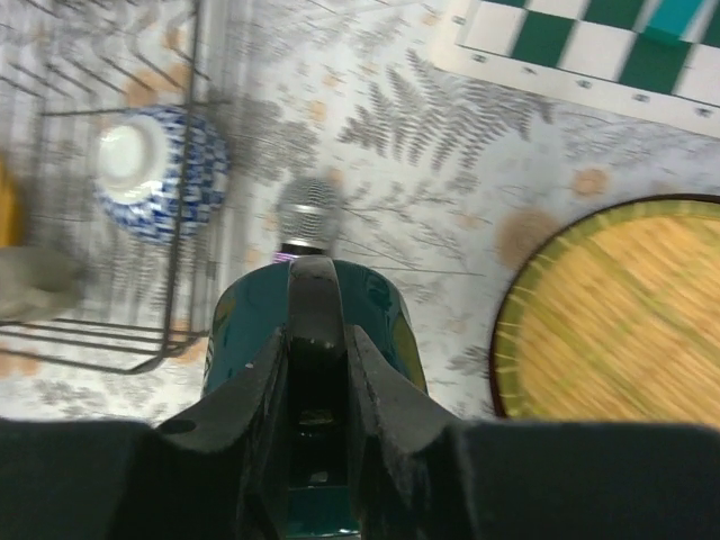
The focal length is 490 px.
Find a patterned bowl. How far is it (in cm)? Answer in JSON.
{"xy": [143, 143], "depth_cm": 35.3}
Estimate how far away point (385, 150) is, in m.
0.38
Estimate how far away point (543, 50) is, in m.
0.35
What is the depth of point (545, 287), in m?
0.29
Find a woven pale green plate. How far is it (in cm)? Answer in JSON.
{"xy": [644, 334], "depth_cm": 27.9}
